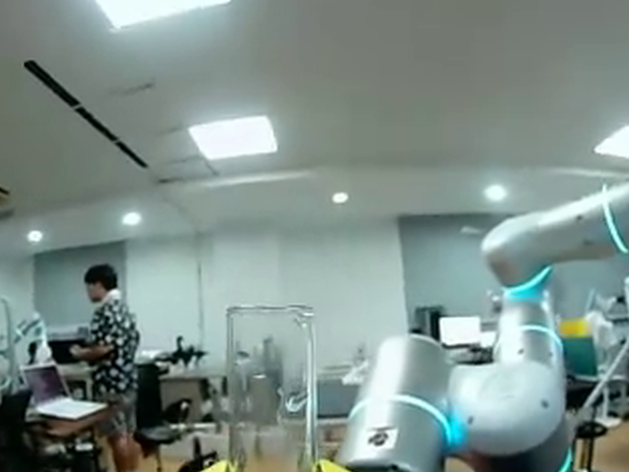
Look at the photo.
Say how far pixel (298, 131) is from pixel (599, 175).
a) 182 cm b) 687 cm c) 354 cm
c) 354 cm
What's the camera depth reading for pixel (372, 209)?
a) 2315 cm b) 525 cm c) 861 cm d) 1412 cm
b) 525 cm
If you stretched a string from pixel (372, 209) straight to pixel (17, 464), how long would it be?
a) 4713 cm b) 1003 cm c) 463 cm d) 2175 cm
c) 463 cm
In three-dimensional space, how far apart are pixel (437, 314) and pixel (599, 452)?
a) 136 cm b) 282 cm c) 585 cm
b) 282 cm
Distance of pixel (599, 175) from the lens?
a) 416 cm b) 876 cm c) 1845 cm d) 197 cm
a) 416 cm
